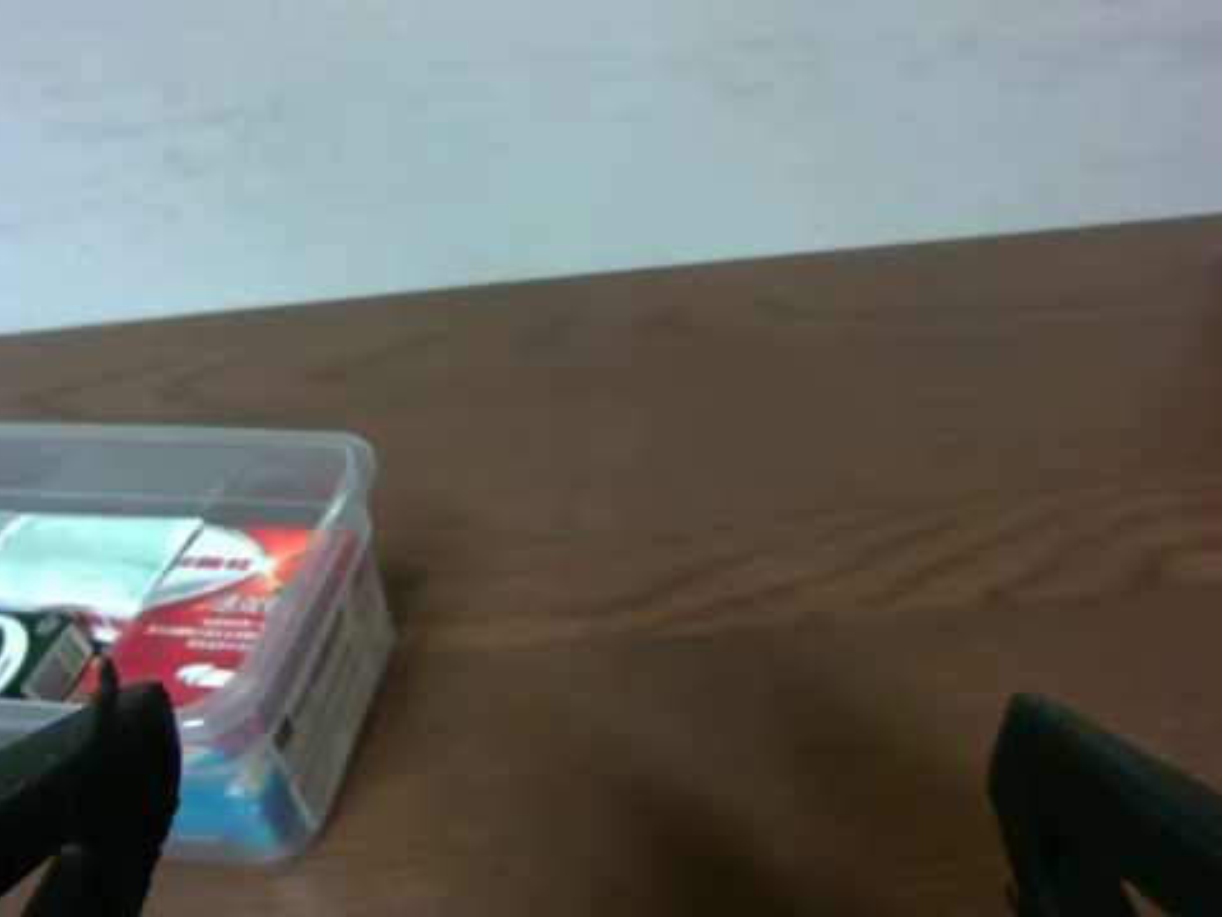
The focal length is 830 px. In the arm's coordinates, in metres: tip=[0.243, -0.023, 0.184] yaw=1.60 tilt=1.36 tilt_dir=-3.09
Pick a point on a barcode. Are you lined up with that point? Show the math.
Barcode: pixel (57, 676)
Going straight down, the gripper lands: below the image
Error right in the image ≈ -0.210 m
Error up in the image ≈ 0.136 m
Image right, in the arm's axes = (cos(yaw), sin(yaw)) = (cos(1.60), sin(1.60)) = (-0.029, 1.000)
Image up, in the arm's axes = (-sin(yaw), cos(yaw)) = (-1.000, -0.029)
Move = error right × image right + error up × image up = -0.210 × (-0.029, 1.000) + 0.136 × (-1.000, -0.029) = (-0.130, -0.214) m
Target = tip + move = (0.243, -0.023) + (-0.130, -0.214) = (0.113, -0.237) m
Distance to move = √((-0.130)² + (-0.214)²) = 0.250 m
Lined up (within 0.02 m)? 0.250 ≥ 0.02, so no
